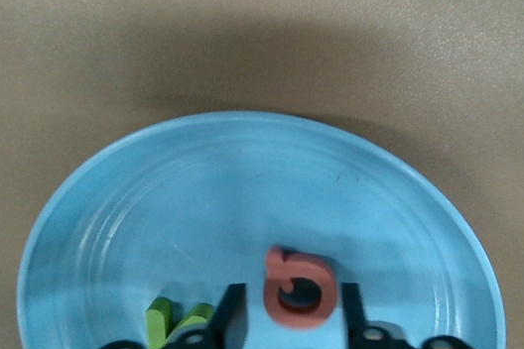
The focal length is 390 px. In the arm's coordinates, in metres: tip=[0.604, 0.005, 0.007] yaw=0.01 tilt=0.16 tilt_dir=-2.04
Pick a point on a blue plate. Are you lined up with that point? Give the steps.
Blue plate: at (175, 212)
Going straight down, the gripper lands at: (293, 301)
Error right in the picture ≈ -0.050 m
Error up in the picture ≈ 0.037 m
Picture right, in the arm's axes = (cos(yaw), sin(yaw)) = (cos(0.01), sin(0.01)) = (1.000, 0.010)
Picture up, in the arm's axes = (-sin(yaw), cos(yaw)) = (-0.010, 1.000)
Move = error right × picture right + error up × picture up = -0.050 × (1.000, 0.010) + 0.037 × (-0.010, 1.000) = (-0.050, 0.036) m
Target = tip + move = (0.604, 0.005) + (-0.050, 0.036) = (0.554, 0.041) m
Length of the move = √((-0.050)² + 0.036²) = 0.062 m
Lined up (within 0.02 m)? 0.062 ≥ 0.02, so no
